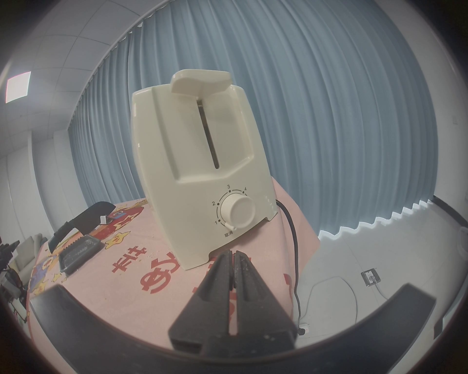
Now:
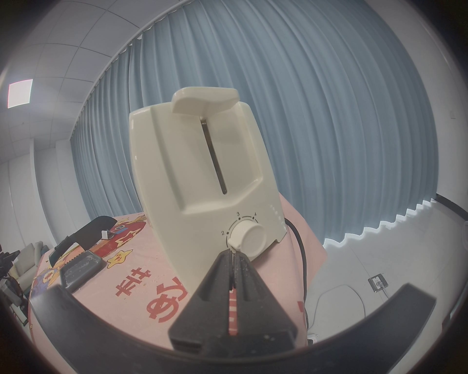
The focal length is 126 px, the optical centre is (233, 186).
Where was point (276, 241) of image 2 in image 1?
[267, 219]
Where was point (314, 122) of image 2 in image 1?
[314, 113]
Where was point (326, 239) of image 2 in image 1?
[321, 231]
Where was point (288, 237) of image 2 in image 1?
[279, 217]
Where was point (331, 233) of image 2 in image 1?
[326, 225]
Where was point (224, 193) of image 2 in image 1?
[217, 168]
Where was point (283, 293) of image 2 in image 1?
[270, 265]
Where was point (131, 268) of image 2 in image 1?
[127, 247]
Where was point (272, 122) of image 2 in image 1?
[271, 112]
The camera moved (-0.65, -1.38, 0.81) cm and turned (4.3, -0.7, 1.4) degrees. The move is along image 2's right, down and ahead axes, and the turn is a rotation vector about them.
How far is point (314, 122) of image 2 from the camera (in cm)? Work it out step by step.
Match in image 1: (314, 113)
Lens distortion: too large to triangulate
Estimated depth: about 68.0 cm
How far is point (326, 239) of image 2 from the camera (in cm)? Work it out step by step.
Match in image 1: (321, 231)
Lens distortion: too large to triangulate
Estimated depth: about 90.7 cm
